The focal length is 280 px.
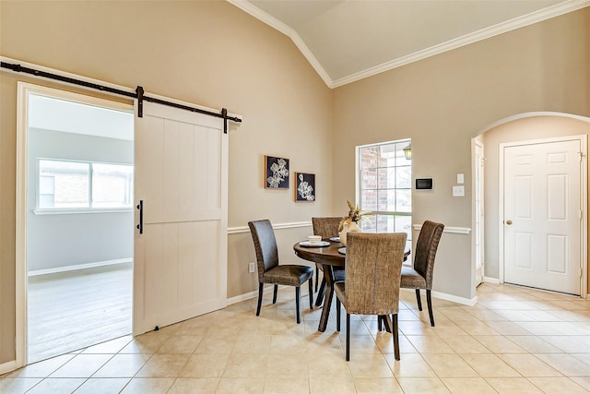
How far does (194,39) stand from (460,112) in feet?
10.5

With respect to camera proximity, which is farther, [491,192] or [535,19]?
[491,192]

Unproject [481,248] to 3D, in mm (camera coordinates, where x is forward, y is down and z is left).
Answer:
(4305, 801, -2896)

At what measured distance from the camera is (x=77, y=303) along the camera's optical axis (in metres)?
3.31

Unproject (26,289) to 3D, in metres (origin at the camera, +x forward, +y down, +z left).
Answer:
(2.06, 0.68, 1.99)

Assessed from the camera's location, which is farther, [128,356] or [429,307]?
[429,307]

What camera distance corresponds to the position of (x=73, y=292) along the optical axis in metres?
3.66

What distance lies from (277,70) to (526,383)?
13.2 ft

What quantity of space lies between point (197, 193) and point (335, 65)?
2.97m

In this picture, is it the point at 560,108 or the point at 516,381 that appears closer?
the point at 516,381

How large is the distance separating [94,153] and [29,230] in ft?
5.22

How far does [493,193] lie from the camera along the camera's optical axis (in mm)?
4238

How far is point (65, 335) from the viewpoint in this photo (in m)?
2.52

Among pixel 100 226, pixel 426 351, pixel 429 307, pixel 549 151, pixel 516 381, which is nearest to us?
pixel 516 381

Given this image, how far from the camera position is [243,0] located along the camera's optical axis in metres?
3.35

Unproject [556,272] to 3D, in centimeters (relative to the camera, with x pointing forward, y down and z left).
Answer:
(374, 102, -353)

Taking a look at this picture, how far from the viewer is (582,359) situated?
215 centimetres

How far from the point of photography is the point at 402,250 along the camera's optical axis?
2.12 meters

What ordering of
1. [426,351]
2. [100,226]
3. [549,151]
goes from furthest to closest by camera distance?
[100,226] > [549,151] > [426,351]

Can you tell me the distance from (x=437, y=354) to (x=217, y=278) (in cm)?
224

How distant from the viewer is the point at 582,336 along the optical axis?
2520 millimetres

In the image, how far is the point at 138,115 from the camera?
2.53 metres

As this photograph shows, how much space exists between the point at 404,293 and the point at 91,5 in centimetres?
451
